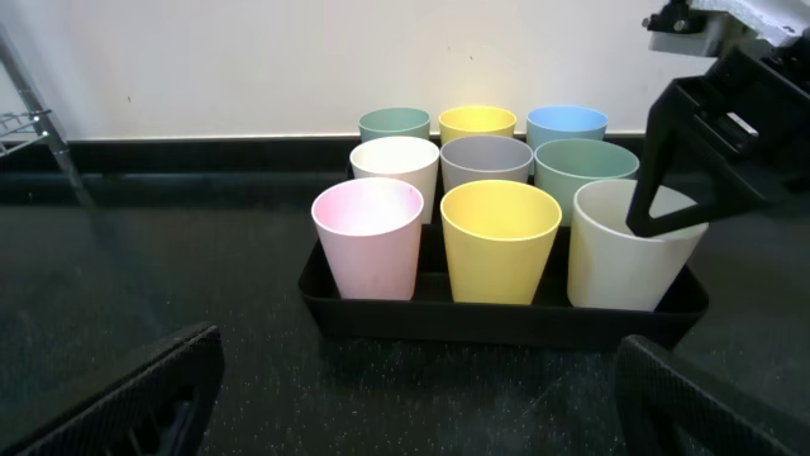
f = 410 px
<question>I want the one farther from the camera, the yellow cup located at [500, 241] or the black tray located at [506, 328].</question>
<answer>black tray</answer>
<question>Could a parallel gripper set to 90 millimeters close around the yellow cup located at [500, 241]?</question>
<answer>yes</answer>
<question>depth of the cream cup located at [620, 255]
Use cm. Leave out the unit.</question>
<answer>23.7</answer>
